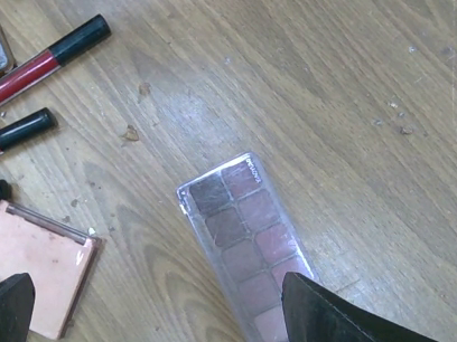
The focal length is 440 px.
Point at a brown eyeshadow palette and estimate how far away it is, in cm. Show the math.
Position in the image: (241, 222)
Edges: (223, 291), (303, 252)
Apparent size = √((303 - 223)² + (291 - 252)²) = 89 px
Real size ≈ 5.0 cm
Distance from the camera = focal length · real size / apparent size = 440 · 5.0 / 89 = 24.7 cm
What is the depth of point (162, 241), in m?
0.266
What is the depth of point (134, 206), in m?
0.270
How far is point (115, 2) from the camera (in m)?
0.275
